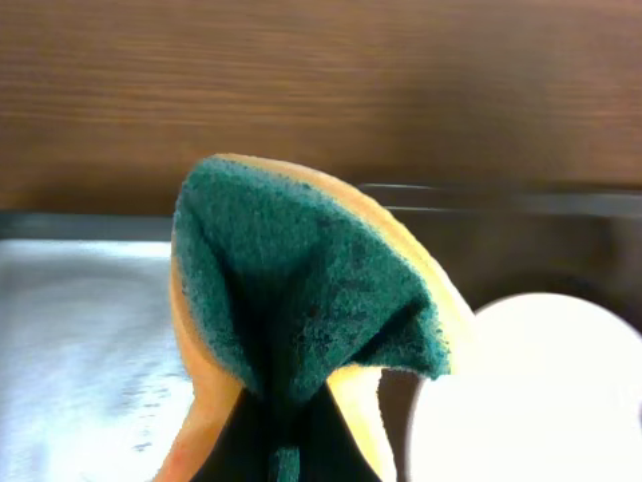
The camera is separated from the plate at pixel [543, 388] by 11 inches.
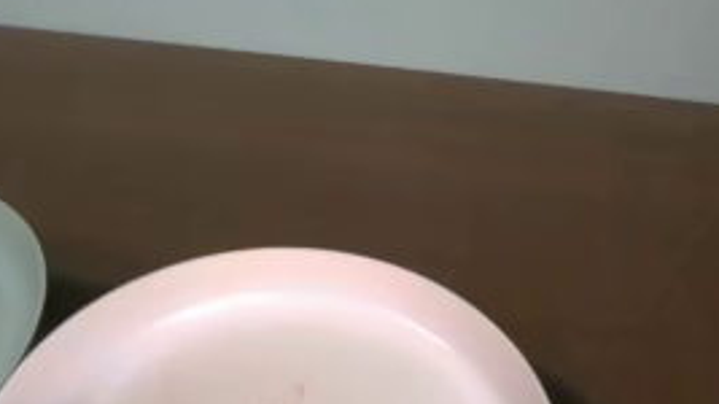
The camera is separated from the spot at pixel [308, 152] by 21 inches.
